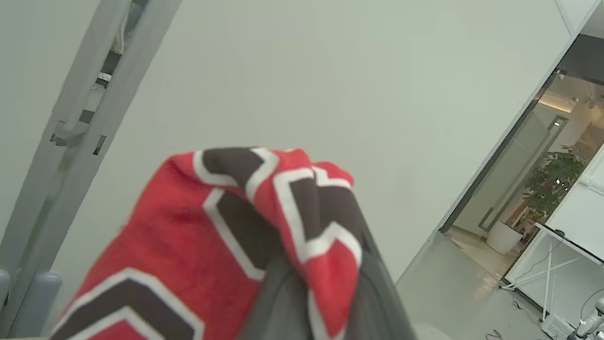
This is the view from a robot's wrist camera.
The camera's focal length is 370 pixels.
Tell which is farther away: pixel (511, 168) or pixel (272, 121).
Pixel (511, 168)
Give me the depth of pixel (337, 96). (Unit: cm) No need to be exact.
Approximately 75 cm
How far is pixel (543, 181) from me, looking through this camera? (Unit: cm) No need to be exact.
Approximately 392 cm
How far is pixel (342, 10) from me, looking through this camera? (Unit: cm) No need to be exact.
Approximately 65 cm
What distance separates pixel (229, 12) from the camera? (Unit: cm) No need to be exact.
Approximately 57 cm
Estimate how far from the lens pixel (558, 11) is. (Unit: cm) No need to be exact.
Approximately 98 cm
